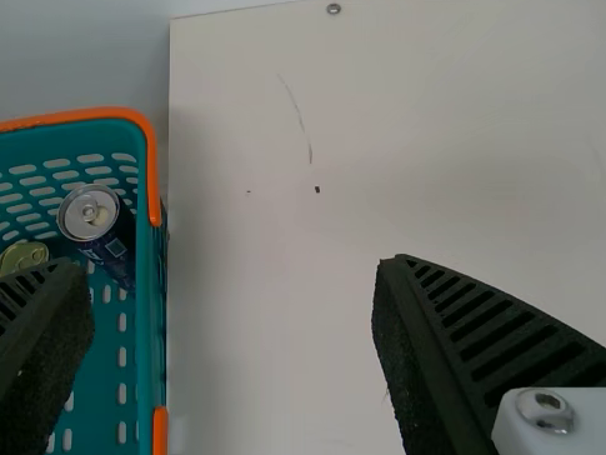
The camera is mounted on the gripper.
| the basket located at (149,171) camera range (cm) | 34.7 |
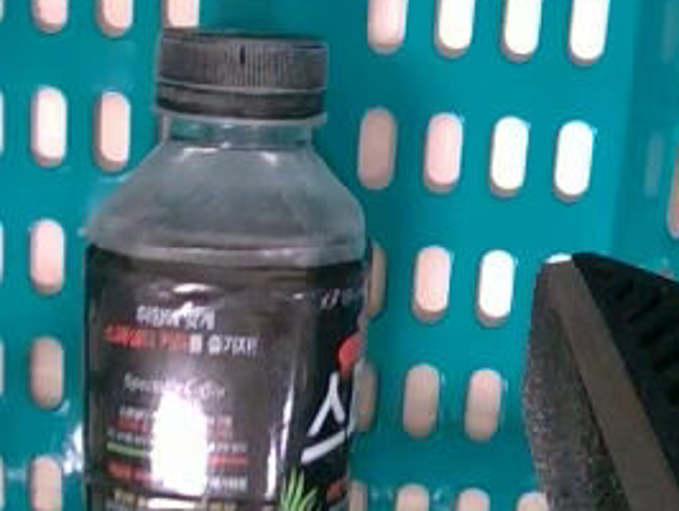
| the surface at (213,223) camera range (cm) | 21.3 |
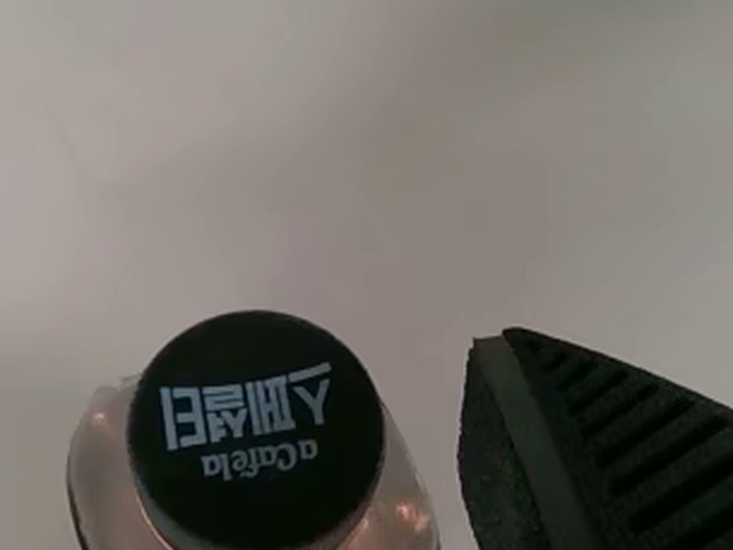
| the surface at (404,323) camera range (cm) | 33.3 |
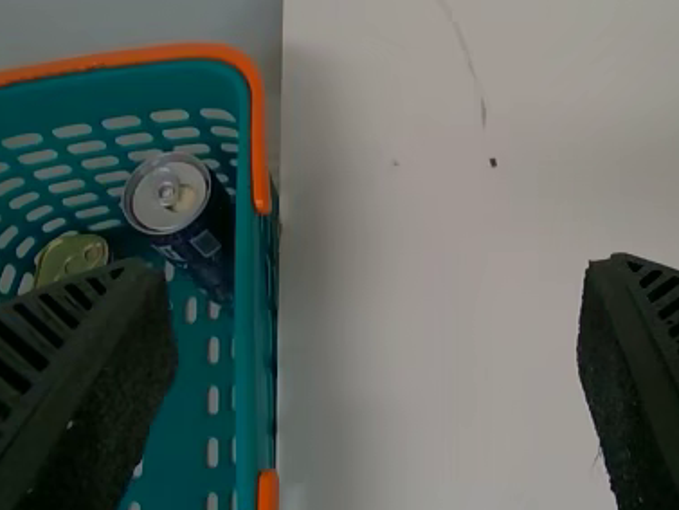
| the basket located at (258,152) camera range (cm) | 36.1 |
